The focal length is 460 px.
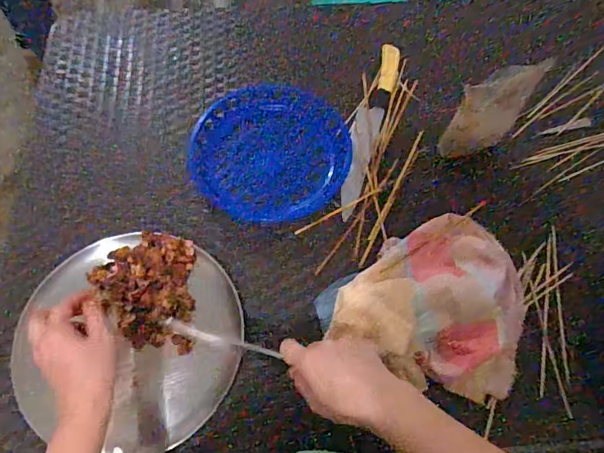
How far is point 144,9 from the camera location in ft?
2.59

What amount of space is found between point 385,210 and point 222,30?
434 millimetres

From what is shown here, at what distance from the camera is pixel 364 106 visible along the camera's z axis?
0.71m

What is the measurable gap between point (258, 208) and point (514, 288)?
0.36 meters

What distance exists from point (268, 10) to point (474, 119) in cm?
41.1

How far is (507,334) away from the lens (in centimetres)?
55.5

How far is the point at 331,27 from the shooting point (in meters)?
0.79

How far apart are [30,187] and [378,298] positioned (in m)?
0.50

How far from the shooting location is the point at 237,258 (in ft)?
2.09

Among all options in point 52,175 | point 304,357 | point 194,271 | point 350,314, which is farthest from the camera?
point 52,175

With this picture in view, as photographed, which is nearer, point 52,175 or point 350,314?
point 350,314

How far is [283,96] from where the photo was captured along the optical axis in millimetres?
724

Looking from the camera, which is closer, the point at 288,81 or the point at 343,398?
the point at 343,398

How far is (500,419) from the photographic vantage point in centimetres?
54.0

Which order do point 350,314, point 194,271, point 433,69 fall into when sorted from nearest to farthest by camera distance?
point 350,314 → point 194,271 → point 433,69

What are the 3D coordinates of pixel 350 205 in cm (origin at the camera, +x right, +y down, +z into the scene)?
(6.8, -2.9, 64.4)

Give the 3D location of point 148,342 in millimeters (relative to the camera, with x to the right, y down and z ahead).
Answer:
(-187, 141, 561)

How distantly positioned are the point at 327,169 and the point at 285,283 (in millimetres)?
179

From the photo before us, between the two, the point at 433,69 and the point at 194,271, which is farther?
the point at 433,69

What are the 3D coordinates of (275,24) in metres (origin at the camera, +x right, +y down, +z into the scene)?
(-0.047, -0.353, 0.802)

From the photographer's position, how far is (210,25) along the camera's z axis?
794 mm

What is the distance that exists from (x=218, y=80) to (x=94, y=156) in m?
0.23

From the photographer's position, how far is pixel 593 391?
1.714ft
